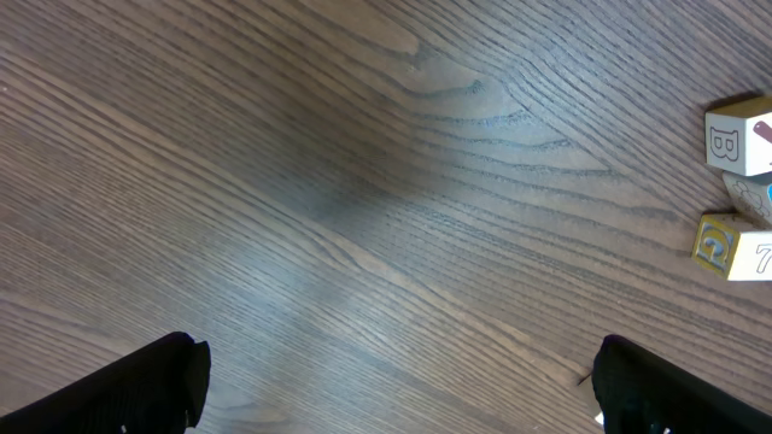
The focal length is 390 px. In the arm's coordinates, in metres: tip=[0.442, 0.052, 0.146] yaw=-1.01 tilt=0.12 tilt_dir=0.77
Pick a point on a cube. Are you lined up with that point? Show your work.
Cube: pixel (738, 124)
Spot straight below the gripper: (392, 189)
Error right in the image ~ 0.172 m
Error up in the image ~ 0.044 m
Image right, in the arm's axes = (cos(yaw), sin(yaw)) = (cos(-1.01), sin(-1.01)) = (0.532, -0.847)
Image up, in the arm's axes = (-sin(yaw), cos(yaw)) = (0.847, 0.532)
Move = error right * image right + error up * image up = 0.172 * (0.532, -0.847) + 0.044 * (0.847, 0.532) = (0.129, -0.122) m
New position = tip + move = (0.442, 0.052) + (0.129, -0.122) = (0.571, -0.070) m
Distance to move = sqrt(0.129**2 + (-0.122)**2) = 0.178 m
Lined up (within 0.02 m)? 0.178 >= 0.02, so no
